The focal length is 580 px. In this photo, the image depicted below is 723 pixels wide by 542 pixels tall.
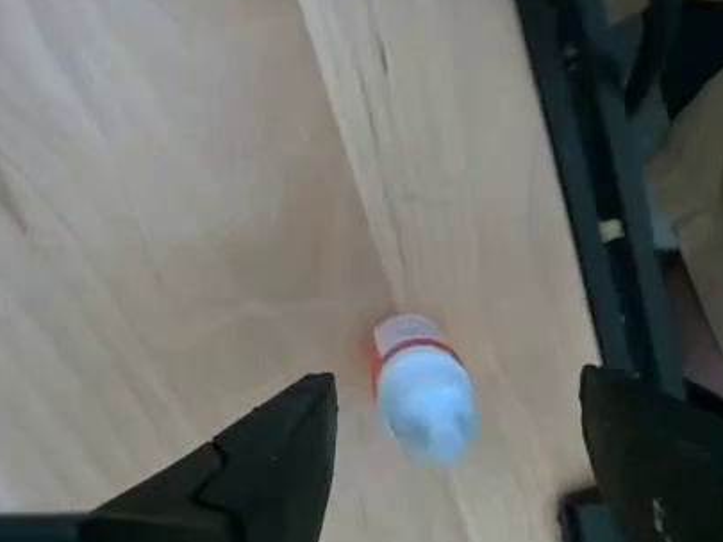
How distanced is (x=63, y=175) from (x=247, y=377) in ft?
0.185

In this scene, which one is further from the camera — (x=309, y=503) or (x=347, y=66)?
(x=347, y=66)

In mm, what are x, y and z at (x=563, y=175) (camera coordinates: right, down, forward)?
(46, -22, 129)

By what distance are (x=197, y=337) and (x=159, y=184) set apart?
34 mm

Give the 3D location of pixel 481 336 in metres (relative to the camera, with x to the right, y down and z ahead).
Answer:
(0.028, 0.015, 0.134)

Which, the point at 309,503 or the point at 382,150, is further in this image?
the point at 382,150

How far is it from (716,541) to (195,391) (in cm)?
10.3

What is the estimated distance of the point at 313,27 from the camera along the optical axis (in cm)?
12.0

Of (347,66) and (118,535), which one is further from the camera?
(347,66)

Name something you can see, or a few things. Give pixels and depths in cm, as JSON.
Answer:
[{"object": "dark frame rail", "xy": [584, 223], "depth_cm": 13.1}]

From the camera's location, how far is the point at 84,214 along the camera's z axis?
123 mm

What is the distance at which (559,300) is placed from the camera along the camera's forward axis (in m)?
0.134

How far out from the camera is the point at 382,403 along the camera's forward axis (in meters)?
0.102

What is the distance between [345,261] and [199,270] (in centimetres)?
3.1

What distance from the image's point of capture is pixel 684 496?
0.071 m

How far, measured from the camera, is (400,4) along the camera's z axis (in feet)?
0.395

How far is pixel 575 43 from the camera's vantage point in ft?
0.406

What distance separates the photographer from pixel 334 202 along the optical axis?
12.6cm
